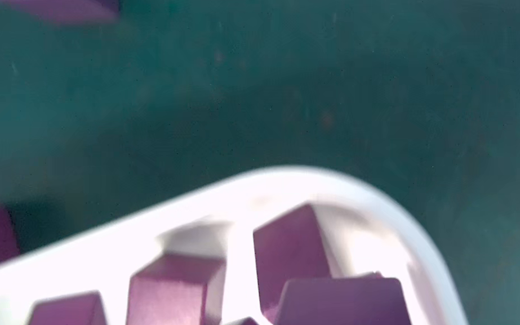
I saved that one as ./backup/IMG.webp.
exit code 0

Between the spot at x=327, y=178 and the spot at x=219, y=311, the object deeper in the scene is the spot at x=219, y=311.
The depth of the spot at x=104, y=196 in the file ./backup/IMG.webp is 182 millimeters.
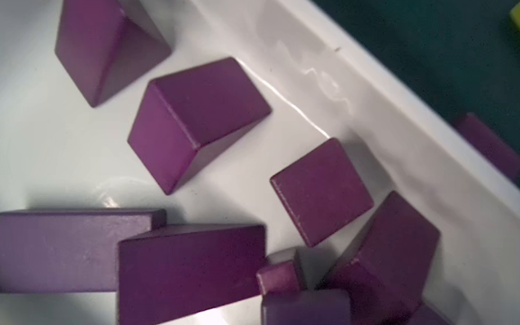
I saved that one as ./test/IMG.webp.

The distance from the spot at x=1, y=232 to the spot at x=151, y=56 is 88 millimeters.
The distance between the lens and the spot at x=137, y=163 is 180 millimeters.
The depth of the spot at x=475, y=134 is 135 millimeters.
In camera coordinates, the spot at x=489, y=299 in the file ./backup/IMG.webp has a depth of 155 millimeters.
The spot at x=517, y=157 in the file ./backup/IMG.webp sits 152 millimeters from the camera.
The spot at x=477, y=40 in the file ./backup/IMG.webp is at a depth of 155 millimeters.
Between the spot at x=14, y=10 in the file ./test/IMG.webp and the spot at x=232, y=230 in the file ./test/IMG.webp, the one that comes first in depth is the spot at x=232, y=230 in the file ./test/IMG.webp.
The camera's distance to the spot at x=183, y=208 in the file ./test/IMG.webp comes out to 177 millimeters.
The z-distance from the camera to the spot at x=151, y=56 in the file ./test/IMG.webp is 176 millimeters.
